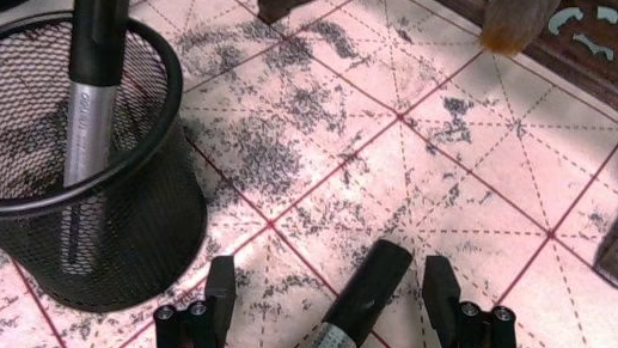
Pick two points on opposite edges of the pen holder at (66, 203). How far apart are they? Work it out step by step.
Actual size ≈ 12.2 cm
Endpoints: (33, 16), (86, 309)
Apparent size = √((86 - 33)² + (309 - 16)²) = 298 px
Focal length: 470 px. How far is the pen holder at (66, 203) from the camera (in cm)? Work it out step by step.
Distance = focal length × actual size / apparent size = 470 × 12.2 / 298 = 19.2 cm
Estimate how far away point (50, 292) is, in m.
0.197
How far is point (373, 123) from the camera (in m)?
0.274
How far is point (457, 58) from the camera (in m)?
0.313
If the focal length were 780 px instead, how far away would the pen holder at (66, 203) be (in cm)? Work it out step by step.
Distance = focal length × actual size / apparent size = 780 × 12.2 / 298 = 31.9 cm
